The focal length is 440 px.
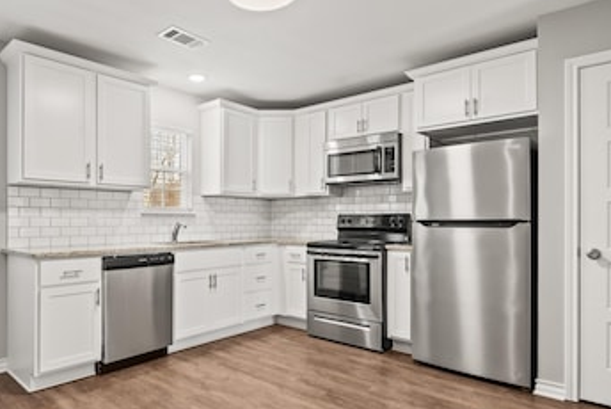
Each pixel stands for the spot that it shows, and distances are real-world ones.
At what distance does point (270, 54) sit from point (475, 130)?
1.85 meters

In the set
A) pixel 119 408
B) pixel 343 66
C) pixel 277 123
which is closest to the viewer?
pixel 119 408

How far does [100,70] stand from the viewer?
135 inches

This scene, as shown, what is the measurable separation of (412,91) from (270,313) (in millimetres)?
2676

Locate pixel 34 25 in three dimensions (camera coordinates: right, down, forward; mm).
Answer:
(-1961, -1284, 2942)

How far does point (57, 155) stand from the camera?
3162mm

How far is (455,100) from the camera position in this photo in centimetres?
378

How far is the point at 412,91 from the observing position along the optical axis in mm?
4281

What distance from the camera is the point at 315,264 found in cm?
452

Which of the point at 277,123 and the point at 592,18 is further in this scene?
the point at 277,123

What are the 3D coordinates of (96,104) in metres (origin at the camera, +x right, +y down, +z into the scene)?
(-1.73, -0.82, 3.41)

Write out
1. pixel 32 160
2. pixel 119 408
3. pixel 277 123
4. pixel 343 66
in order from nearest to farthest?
pixel 119 408
pixel 32 160
pixel 343 66
pixel 277 123

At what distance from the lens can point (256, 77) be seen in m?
4.34

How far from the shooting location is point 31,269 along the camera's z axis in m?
2.80

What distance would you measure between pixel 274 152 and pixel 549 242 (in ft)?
9.47

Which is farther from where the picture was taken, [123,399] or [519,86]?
[519,86]

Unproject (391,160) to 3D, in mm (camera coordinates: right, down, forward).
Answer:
(775, -404, 4360)

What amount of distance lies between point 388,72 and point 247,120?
159 centimetres

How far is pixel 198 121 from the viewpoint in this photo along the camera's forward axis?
4.80 meters

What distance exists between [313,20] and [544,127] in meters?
1.75

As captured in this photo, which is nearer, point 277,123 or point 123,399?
point 123,399

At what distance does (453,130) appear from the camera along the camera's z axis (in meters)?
3.94

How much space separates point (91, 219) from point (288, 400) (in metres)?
2.33
